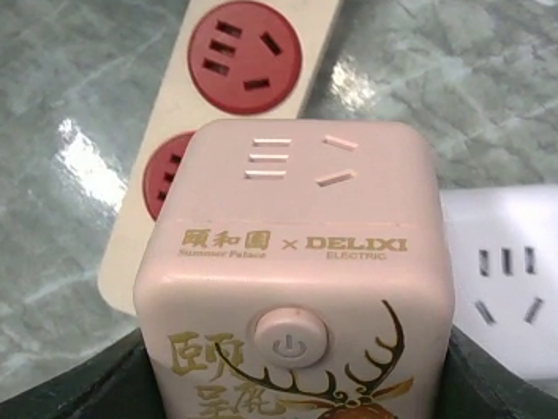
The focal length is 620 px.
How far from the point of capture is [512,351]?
170mm

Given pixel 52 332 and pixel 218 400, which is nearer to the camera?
pixel 218 400

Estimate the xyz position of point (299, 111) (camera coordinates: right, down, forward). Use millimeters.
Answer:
(7, -32, 209)

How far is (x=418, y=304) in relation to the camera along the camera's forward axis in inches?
4.04

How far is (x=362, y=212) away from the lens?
0.116m

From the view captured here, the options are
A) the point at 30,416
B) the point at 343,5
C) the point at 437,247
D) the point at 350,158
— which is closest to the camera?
the point at 30,416

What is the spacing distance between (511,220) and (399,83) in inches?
3.18

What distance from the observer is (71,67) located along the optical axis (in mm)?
248

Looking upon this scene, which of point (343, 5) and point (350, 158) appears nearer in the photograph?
point (350, 158)

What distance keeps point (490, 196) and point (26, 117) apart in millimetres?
178

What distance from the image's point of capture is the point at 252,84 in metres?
0.207

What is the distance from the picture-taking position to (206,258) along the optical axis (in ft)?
0.355

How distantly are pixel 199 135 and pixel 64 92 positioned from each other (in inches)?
4.99

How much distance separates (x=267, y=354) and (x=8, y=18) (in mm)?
200

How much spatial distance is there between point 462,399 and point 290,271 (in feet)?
0.122

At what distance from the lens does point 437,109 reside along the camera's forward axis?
0.230m

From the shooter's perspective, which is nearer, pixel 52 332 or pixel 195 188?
pixel 195 188

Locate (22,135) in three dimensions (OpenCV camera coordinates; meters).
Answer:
(-0.099, -0.028, 0.250)

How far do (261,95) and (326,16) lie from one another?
3.3 cm

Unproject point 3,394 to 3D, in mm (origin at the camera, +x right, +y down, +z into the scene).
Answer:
(-110, 74, 251)

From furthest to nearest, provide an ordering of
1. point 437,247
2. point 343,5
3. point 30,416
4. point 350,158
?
1. point 343,5
2. point 350,158
3. point 437,247
4. point 30,416

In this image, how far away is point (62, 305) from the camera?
24.8 centimetres

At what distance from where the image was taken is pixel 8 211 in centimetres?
25.1
